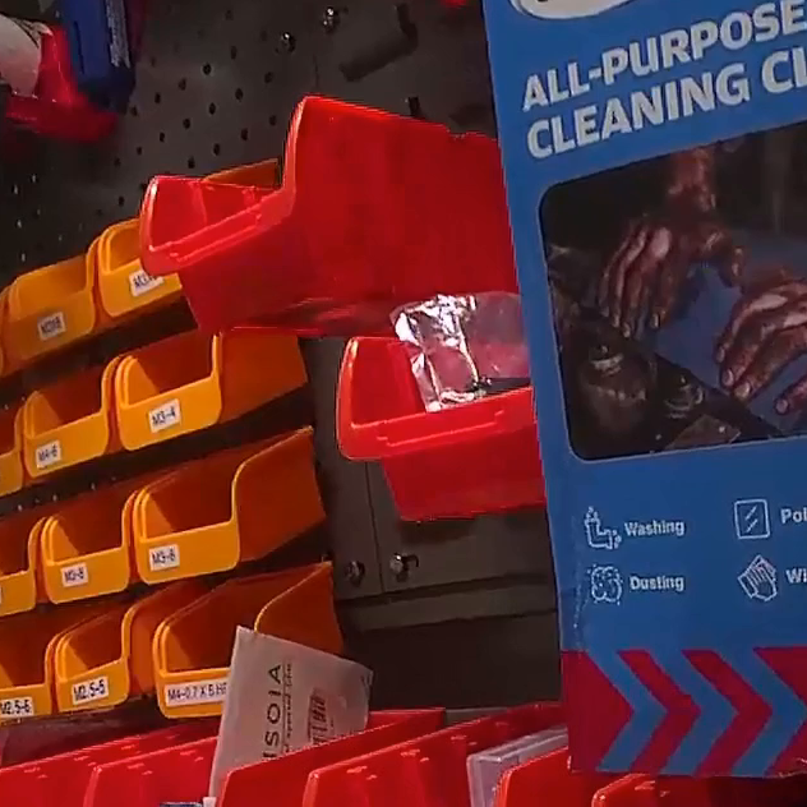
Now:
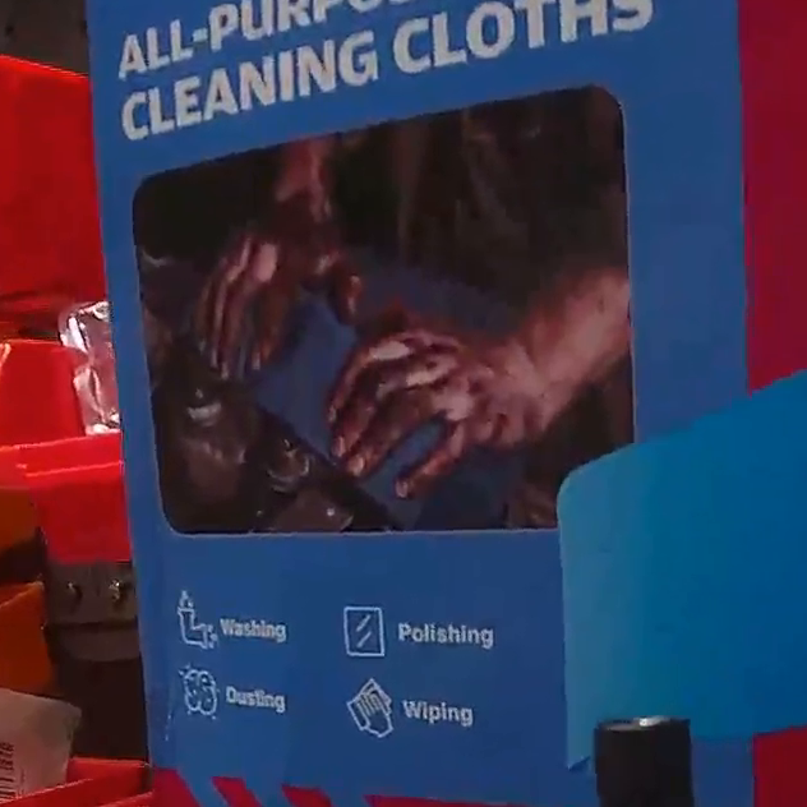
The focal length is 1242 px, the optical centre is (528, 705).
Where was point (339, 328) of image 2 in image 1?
[725, 289]
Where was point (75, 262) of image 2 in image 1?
[397, 271]
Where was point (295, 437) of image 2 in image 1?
[689, 375]
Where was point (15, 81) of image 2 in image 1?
[335, 120]
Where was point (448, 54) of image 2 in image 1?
out of view
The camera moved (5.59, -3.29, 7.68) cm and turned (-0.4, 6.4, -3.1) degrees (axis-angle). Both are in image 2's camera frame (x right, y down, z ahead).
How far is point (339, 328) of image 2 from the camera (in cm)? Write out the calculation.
Match in image 1: (725, 289)
Lens distortion: small
With the camera's turn undone = (725, 289) rotated by (0.4, -6.4, 3.1) degrees = (607, 292)
Shift in x = 607 - 339 = 268 px
Pixels from centre = 607 - 528 = 79 px
Depth = (focal length * move right - pixels from centre * move ahead) / shift = (1242 * 5.59 - 79 * 7.68) / 268 = (6942.78 - 606.72) / 268 = 6336.06 / 268 = 23.6 cm
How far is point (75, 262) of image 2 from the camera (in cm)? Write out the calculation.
Match in image 1: (397, 271)
Lens distortion: too large to triangulate
Depth by eye ~ 43.6 cm
